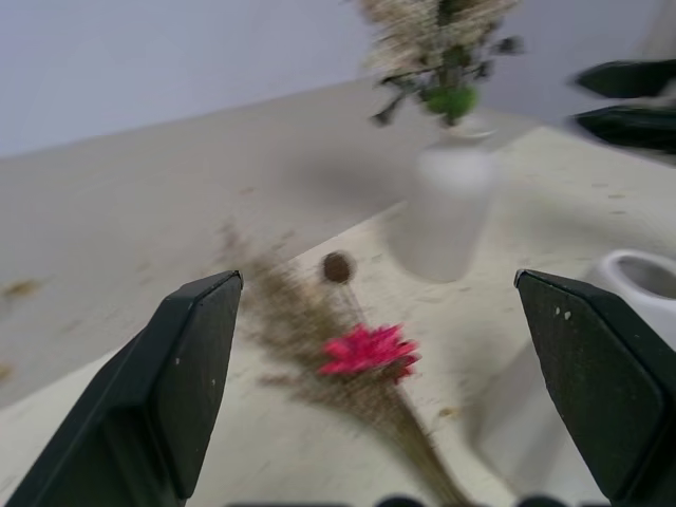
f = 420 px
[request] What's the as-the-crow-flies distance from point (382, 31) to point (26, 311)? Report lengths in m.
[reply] 0.339 meters
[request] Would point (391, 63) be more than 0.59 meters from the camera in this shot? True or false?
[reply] false
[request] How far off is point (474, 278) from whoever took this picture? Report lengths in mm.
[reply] The camera is 390 millimeters from point (474, 278).
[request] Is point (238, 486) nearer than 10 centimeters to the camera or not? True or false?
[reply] false
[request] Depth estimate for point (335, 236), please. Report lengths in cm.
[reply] It's about 42.9 centimeters away.
